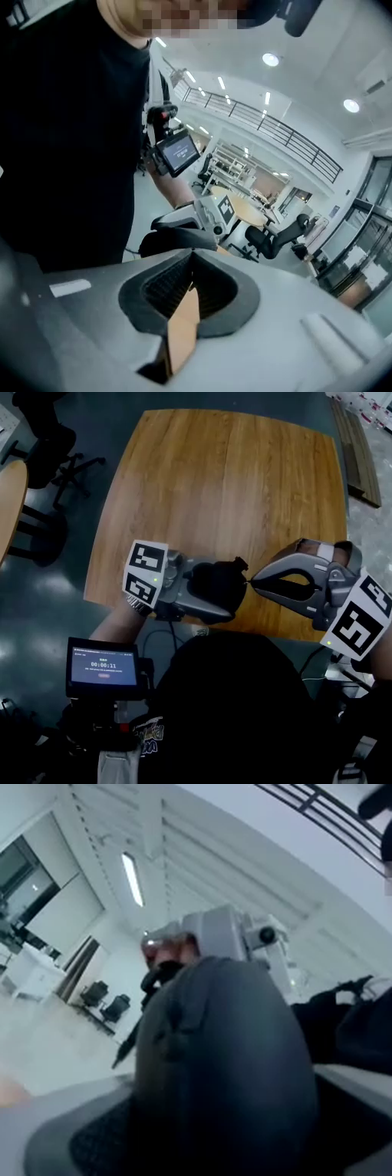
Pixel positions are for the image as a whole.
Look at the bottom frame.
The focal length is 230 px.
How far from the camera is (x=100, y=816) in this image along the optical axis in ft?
8.036

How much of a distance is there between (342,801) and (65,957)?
549.7 cm

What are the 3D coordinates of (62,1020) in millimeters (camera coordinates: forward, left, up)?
(3911, 2406, -761)

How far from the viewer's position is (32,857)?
9.325 ft

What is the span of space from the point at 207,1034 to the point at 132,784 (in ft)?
7.139

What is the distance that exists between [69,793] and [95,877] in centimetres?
172.3

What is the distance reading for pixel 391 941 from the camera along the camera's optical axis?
49.43 inches

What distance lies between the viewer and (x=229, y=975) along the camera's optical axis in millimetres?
87

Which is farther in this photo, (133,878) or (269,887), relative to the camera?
(133,878)

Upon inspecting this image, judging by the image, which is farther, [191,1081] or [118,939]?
[118,939]

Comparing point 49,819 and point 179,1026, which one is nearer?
point 179,1026

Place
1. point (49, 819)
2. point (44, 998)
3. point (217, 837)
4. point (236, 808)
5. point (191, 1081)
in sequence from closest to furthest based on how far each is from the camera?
1. point (191, 1081)
2. point (236, 808)
3. point (217, 837)
4. point (49, 819)
5. point (44, 998)

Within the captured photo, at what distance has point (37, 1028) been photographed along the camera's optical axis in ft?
10.426

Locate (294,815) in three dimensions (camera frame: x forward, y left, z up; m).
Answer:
(1.281, -0.678, 1.181)

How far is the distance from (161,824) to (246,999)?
234.3cm

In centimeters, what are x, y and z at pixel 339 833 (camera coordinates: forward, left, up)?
(140.6, -115.5, 120.0)

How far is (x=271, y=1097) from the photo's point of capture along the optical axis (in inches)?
2.80

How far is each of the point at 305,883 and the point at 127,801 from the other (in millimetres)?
2002

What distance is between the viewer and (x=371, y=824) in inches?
57.52

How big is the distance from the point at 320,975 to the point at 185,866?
2.022 metres

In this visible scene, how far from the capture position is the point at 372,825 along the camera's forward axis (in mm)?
1459

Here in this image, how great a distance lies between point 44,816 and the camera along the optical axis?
2489mm

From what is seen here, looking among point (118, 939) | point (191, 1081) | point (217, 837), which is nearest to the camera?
point (191, 1081)
